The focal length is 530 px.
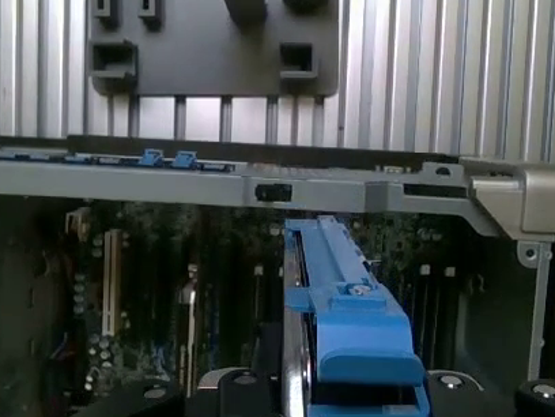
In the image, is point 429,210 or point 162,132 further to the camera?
point 162,132

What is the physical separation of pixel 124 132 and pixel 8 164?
0.167 m

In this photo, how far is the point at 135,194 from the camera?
290mm

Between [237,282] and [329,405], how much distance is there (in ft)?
1.163

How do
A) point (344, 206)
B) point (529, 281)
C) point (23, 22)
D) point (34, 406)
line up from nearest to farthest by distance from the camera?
point (344, 206)
point (529, 281)
point (34, 406)
point (23, 22)

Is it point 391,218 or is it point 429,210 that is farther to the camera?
point 391,218

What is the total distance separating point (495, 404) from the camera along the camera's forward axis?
10.6 centimetres

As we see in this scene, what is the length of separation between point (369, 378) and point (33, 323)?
0.366 meters

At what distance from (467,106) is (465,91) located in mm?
13

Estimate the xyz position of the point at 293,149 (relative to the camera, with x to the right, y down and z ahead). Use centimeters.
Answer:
(1.3, -4.9, 43.8)

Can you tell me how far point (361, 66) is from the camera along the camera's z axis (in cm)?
44.7

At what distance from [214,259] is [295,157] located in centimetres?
10.9

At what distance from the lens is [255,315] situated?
453 millimetres

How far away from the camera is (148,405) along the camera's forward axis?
9.5cm

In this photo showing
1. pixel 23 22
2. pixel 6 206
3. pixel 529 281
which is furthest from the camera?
pixel 23 22

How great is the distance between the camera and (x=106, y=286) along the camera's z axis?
0.442m

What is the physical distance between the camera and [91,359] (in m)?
0.459

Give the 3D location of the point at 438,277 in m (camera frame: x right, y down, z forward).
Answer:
(0.136, 0.057, 0.449)

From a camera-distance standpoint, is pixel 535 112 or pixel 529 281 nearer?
pixel 529 281

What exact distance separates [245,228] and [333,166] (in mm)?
89

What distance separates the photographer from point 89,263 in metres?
0.447

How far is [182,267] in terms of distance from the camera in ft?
1.475

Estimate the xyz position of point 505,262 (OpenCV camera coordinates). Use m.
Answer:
(0.153, 0.036, 0.356)
